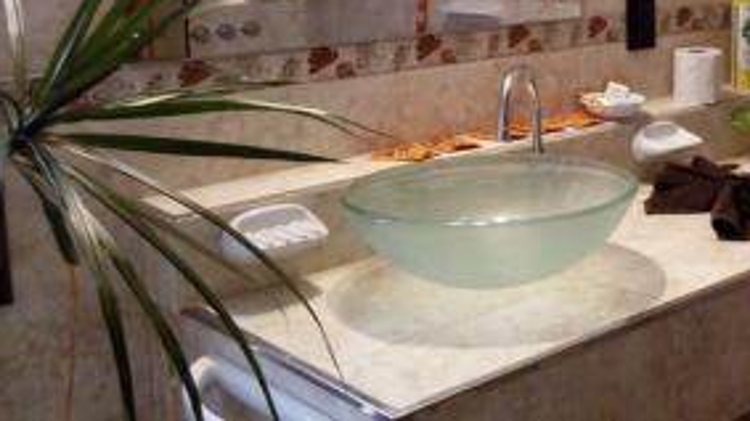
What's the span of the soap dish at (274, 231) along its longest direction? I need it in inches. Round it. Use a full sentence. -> The overall length of the soap dish at (274, 231) works out to 6 inches.
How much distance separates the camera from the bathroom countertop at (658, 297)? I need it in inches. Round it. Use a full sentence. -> Seen from the camera, the bathroom countertop at (658, 297) lies at a depth of 85 inches.
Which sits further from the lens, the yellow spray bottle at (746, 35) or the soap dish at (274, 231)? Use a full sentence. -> Comparing the soap dish at (274, 231) with the yellow spray bottle at (746, 35), the object at greater depth is the yellow spray bottle.
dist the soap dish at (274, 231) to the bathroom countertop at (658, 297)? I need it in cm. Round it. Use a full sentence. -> The distance separating the soap dish at (274, 231) and the bathroom countertop at (658, 297) is roughly 54 centimeters.
